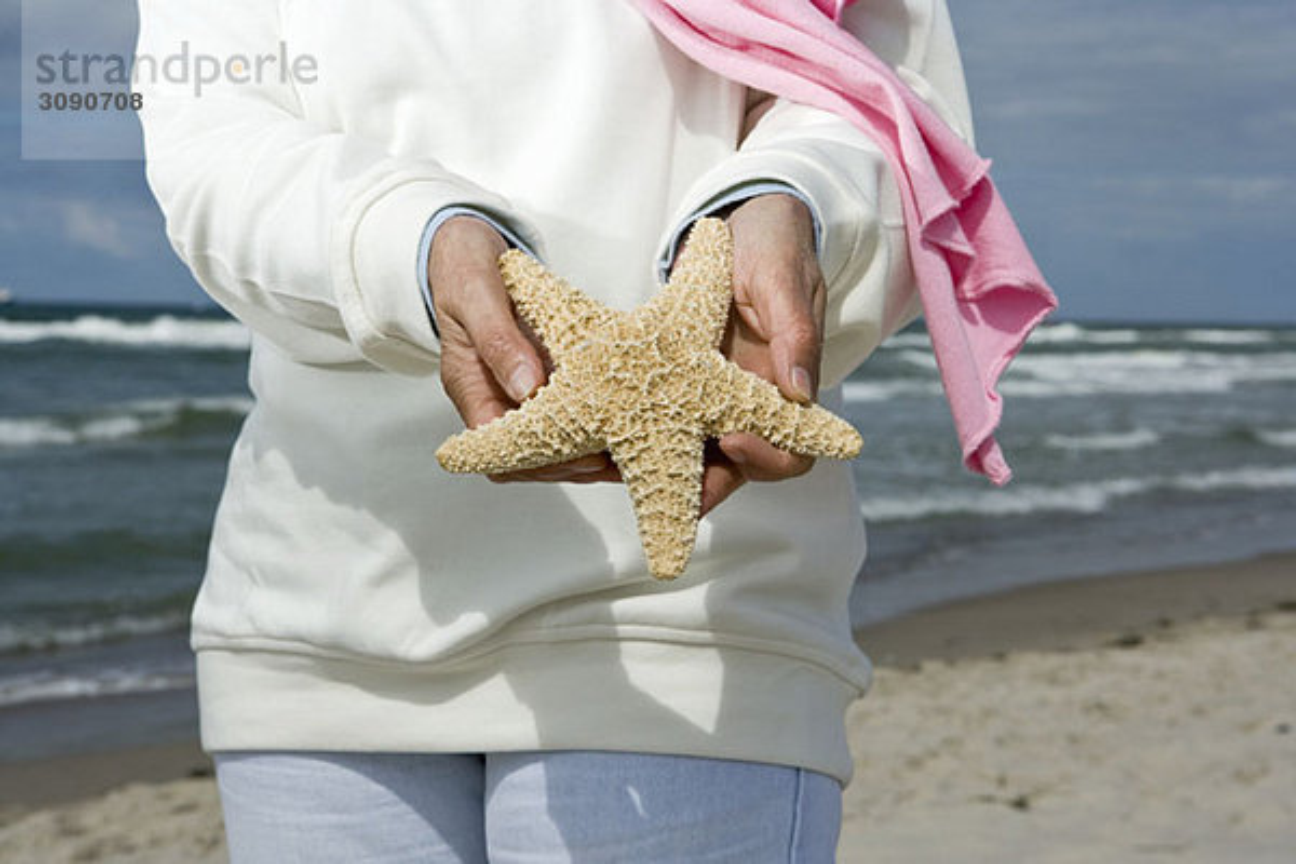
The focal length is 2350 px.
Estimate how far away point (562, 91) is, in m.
1.47
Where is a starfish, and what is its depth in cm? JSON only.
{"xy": [644, 392], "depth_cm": 129.9}
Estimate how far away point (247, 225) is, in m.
1.36
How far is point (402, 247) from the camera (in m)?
1.28
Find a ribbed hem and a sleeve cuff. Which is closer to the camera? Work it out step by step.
Ribbed hem: pixel (534, 705), depth ~ 146.3 cm
Sleeve cuff: pixel (389, 266), depth ~ 128.7 cm
Depths: 128.7 < 146.3
Answer: sleeve cuff
